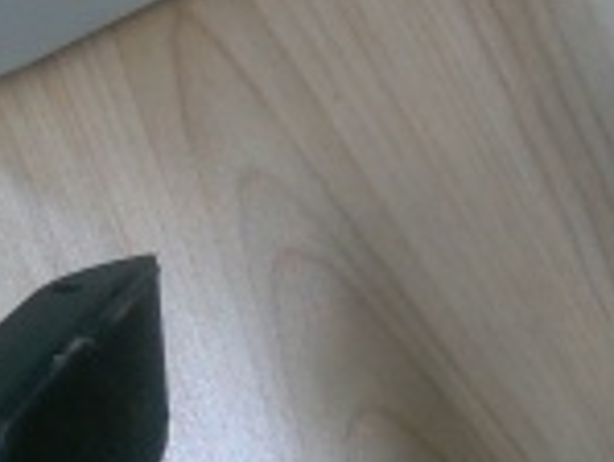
excess range of pixel 442,84 relative to pixel 117,307: 7 cm.
pixel 339,431 z distance from camera: 15 cm.
nearer to lens (pixel 39,426 / pixel 290,261): Pixel 39,426.
point-to-point distance pixel 339,431–pixel 39,426: 9 cm.
sensor-to-pixel 368,319 distance: 15 cm.
